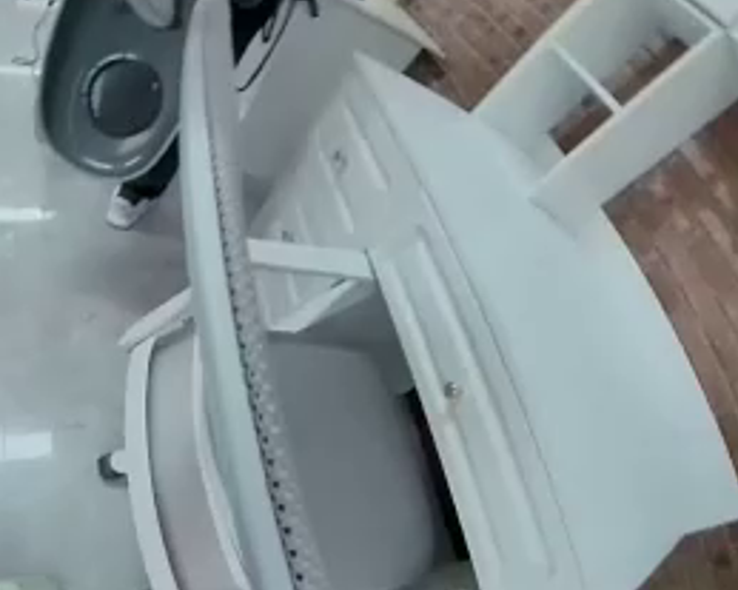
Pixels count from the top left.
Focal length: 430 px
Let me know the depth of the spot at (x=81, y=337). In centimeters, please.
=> 93.6
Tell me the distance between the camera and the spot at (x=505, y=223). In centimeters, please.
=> 75.0
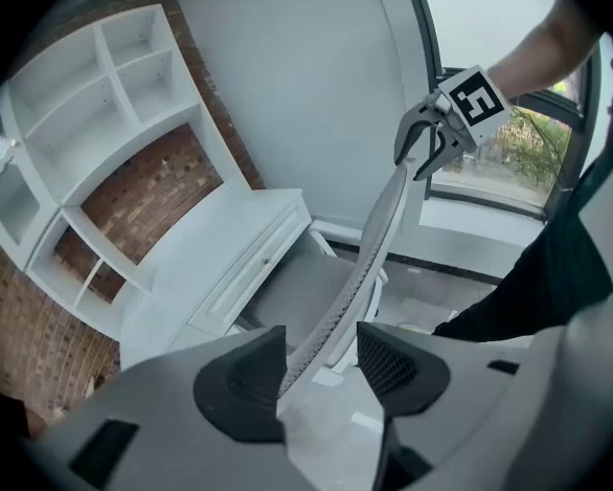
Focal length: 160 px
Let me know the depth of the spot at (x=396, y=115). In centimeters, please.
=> 44.4
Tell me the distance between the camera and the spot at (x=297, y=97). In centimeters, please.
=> 58.4
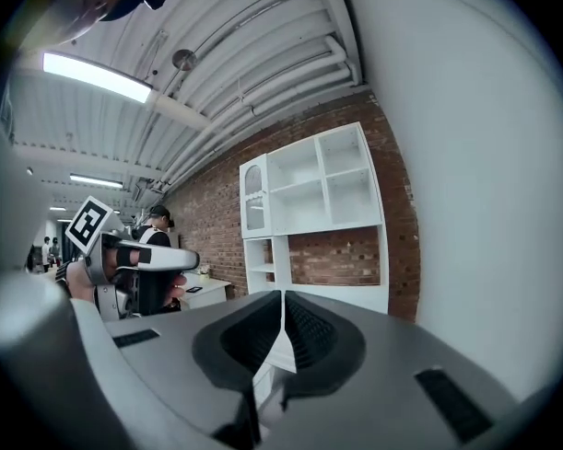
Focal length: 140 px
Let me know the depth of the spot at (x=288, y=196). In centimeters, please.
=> 110.9
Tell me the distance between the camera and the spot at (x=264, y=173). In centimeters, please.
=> 102.5
